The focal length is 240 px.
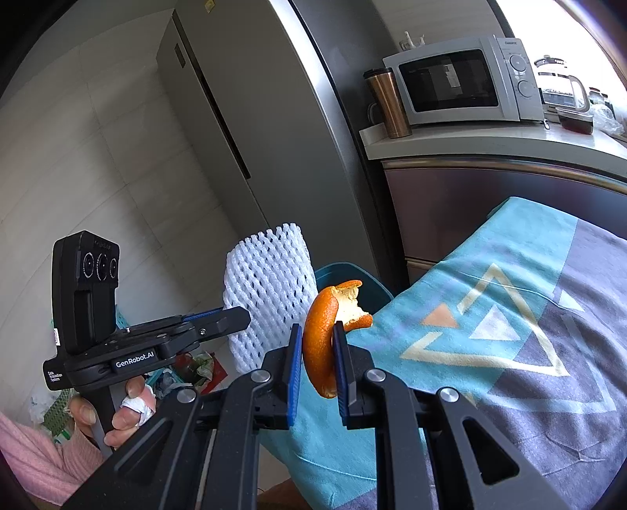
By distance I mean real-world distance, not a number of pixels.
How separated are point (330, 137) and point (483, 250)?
0.450 metres

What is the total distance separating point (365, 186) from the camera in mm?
624

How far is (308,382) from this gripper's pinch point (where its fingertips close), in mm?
92

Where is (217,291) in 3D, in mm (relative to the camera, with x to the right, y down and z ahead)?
(-588, 116, 1365)

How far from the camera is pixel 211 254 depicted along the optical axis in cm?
130.3

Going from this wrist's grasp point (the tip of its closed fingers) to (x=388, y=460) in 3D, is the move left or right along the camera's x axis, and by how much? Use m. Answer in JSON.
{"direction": "right", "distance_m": 0.017}

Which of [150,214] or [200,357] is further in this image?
[200,357]

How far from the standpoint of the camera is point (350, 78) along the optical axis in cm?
51.1

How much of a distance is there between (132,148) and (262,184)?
0.827 meters

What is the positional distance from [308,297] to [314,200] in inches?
23.12

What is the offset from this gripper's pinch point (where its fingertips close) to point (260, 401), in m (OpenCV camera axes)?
(-0.019, 0.006, -0.059)

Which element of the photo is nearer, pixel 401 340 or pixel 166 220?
pixel 401 340

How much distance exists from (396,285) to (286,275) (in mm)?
706

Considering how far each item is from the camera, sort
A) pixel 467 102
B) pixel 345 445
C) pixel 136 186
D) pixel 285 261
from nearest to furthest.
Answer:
pixel 345 445
pixel 285 261
pixel 467 102
pixel 136 186

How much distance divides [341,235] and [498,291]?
0.583 meters

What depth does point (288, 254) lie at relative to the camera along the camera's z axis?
19.4 cm

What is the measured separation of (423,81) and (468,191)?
37.2 centimetres

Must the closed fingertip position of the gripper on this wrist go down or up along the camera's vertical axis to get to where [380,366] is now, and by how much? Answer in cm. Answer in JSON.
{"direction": "down", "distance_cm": 4.1}

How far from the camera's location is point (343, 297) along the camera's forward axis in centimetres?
15.0

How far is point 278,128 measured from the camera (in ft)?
1.990

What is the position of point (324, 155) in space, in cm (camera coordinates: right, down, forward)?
(2.5, -30.1, 57.3)

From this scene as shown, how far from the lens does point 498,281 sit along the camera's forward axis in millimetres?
190

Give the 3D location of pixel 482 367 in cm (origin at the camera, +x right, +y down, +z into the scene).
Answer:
(12.7, 7.2, 14.0)

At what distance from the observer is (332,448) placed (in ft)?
0.466

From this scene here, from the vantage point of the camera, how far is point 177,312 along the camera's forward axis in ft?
3.978

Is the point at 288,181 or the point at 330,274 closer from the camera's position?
the point at 330,274

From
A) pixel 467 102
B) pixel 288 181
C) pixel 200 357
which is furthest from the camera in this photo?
pixel 200 357
